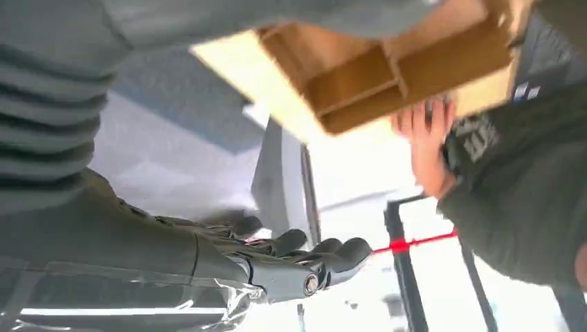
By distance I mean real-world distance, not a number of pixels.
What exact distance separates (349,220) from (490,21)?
3657 millimetres

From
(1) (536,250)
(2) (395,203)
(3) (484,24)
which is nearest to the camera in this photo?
(3) (484,24)

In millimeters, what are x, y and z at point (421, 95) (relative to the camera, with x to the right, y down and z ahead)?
(132, -75, 307)

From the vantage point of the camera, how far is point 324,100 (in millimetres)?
340

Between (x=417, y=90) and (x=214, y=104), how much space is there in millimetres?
1590

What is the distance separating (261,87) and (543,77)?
475 mm

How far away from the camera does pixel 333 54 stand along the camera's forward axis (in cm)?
33.8

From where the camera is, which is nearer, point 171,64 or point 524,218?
point 524,218

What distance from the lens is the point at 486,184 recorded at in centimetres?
76.0

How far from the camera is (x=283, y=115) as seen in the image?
21.54 inches

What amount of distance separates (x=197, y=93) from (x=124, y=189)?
1538 millimetres

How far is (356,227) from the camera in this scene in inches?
149.07

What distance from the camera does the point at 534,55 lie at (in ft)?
1.466

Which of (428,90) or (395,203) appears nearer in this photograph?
(428,90)

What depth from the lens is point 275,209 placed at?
143.7 cm

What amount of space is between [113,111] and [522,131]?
187.8cm

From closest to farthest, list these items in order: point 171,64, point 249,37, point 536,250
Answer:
point 249,37, point 536,250, point 171,64

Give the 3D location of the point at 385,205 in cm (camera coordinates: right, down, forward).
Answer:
(114.5, 47.4, 375.8)

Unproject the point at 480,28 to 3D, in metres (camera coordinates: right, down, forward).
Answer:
(0.187, -0.140, 0.297)

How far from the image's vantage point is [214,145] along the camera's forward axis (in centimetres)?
217.9

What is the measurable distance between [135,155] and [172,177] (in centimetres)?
44.1

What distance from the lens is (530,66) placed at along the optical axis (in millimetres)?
469

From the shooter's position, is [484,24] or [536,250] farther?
[536,250]
